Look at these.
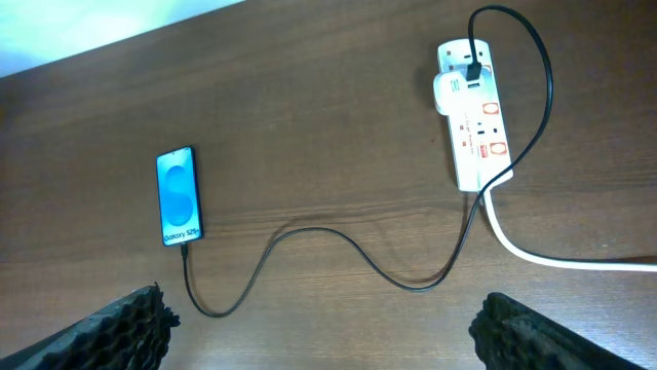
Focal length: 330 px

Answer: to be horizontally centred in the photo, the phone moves right.
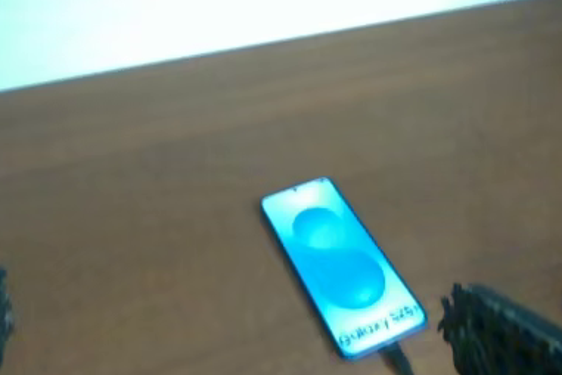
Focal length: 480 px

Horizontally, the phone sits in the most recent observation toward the right.
